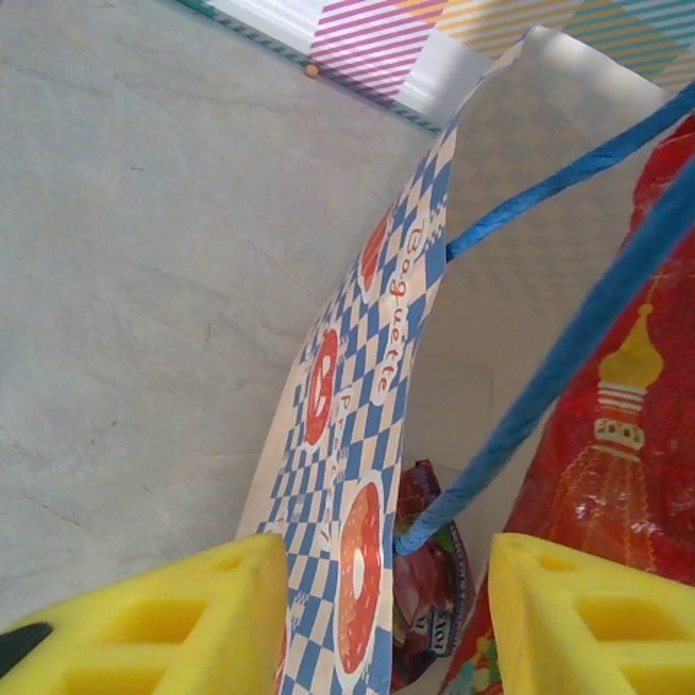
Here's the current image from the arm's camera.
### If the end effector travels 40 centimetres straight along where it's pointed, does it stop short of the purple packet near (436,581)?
no

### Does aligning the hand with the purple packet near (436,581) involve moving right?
yes

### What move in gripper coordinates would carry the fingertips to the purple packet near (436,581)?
right: 3.3 centimetres; down: 21.5 centimetres; forward: 18.9 centimetres

